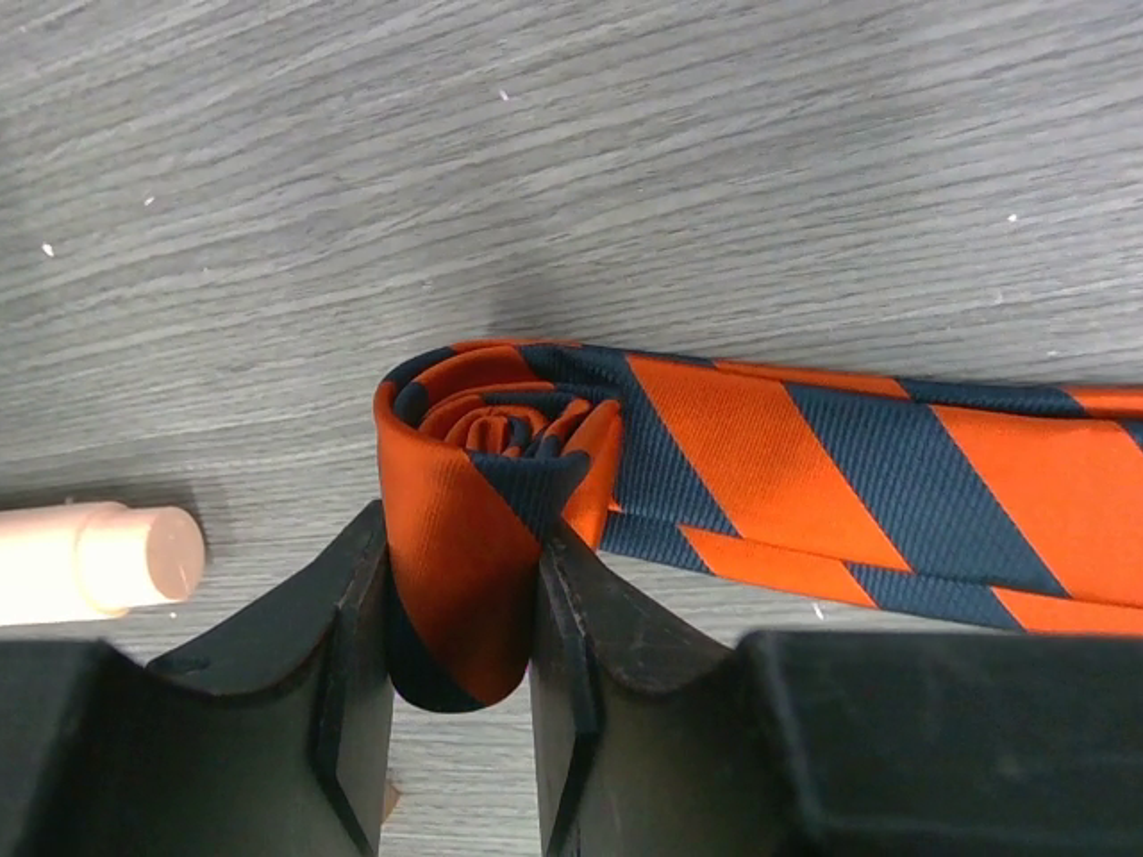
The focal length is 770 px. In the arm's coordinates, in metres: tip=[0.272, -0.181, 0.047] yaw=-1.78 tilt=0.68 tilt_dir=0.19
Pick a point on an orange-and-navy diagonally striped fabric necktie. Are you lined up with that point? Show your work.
Orange-and-navy diagonally striped fabric necktie: at (1004, 507)
Spot straight below the gripper: (500, 474)
Gap right in the image ≈ 0.099 m
Gap up in the image ≈ 0.007 m (as if seen from straight overhead; perspective puts the point's pixel below the landing spot)
Image right, in the arm's axes = (cos(yaw), sin(yaw)) = (cos(-1.78), sin(-1.78)) = (-0.208, -0.978)
Image up, in the arm's axes = (-sin(yaw), cos(yaw)) = (0.978, -0.208)
Move = gap right × image right + gap up × image up = 0.099 × (-0.208, -0.978) + 0.007 × (0.978, -0.208) = (-0.014, -0.098) m
Target = tip + move = (0.272, -0.181) + (-0.014, -0.098) = (0.258, -0.279) m
Length of the move = √((-0.014)² + (-0.098)²) = 0.099 m
Lined up (within 0.02 m)? 0.099 ≥ 0.02, so no
